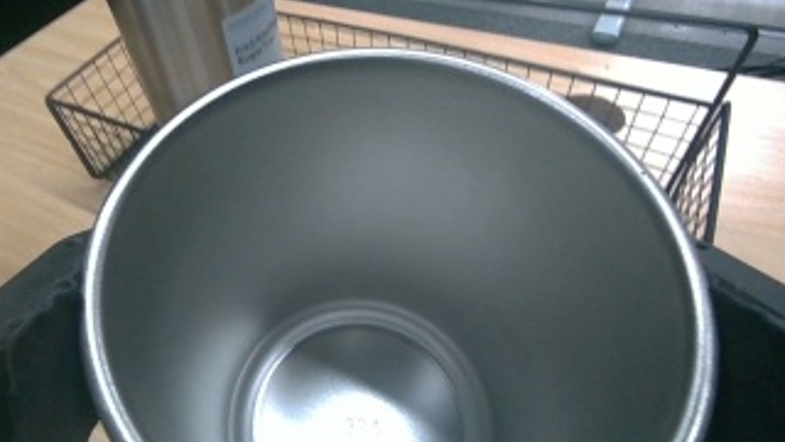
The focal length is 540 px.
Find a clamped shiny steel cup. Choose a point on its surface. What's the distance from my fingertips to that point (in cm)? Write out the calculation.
Where the fingertips would meet: pixel (370, 246), depth ≈ 11.2 cm
Clamped shiny steel cup: pixel (386, 290), depth ≈ 11.3 cm
Ahead = object depth − fingertip depth = 11.3 − 11.2 = 0.1 cm
Right of the fingertips ≈ 0.4 cm
Down from the fingertips ≈ 0.9 cm
Distance = √(ahead² + right² + down²) = √(0.1² + 0.4² + 0.9²) = 1.0 cm
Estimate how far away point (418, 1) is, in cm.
173.9
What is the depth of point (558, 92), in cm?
41.2
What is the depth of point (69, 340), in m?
0.068
